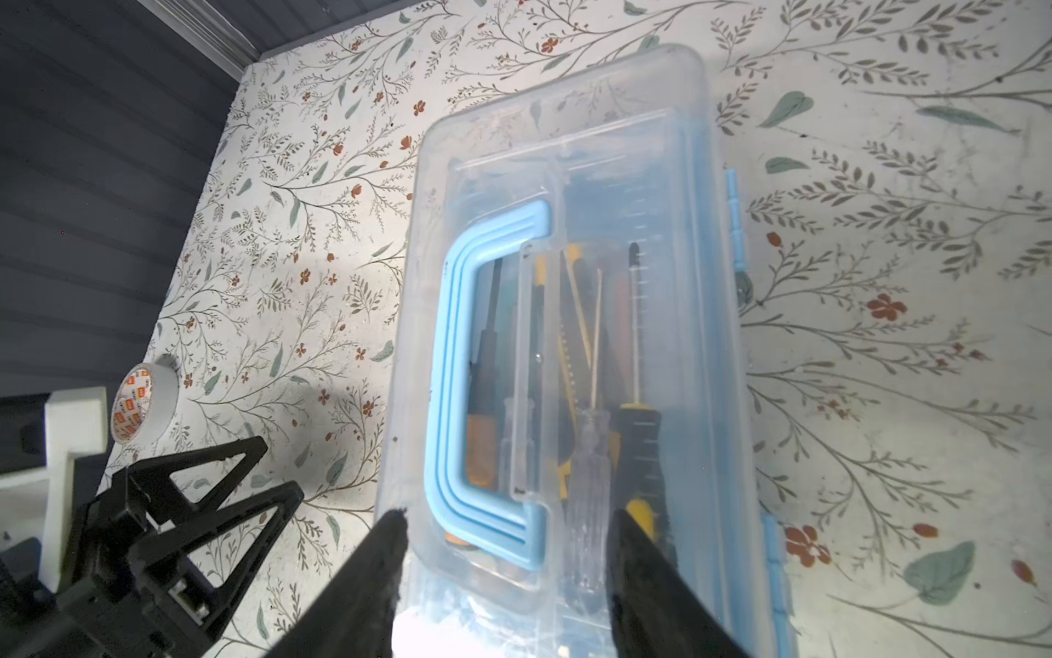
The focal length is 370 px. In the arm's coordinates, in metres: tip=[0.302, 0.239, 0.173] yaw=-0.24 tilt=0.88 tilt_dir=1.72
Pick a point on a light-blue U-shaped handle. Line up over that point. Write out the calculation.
Light-blue U-shaped handle: pixel (495, 522)
Going straight down, the gripper lands at: (550, 511)
Gap right in the picture: about -0.022 m
Gap up in the picture: about -0.004 m
Picture right, in the arm's axes = (cos(yaw), sin(yaw)) = (cos(-0.24), sin(-0.24)) = (0.971, -0.238)
Picture up, in the arm's axes = (-sin(yaw), cos(yaw)) = (0.238, 0.971)
Move = gap right * picture right + gap up * picture up = -0.022 * (0.971, -0.238) + (-0.004) * (0.238, 0.971) = (-0.022, 0.001) m
Target = tip + move = (0.302, 0.239) + (-0.022, 0.001) = (0.280, 0.240) m
Distance to move = sqrt((-0.022)^2 + 0.001^2) = 0.022 m
Already lined up (within 0.02 m)? 0.022 >= 0.02, so no
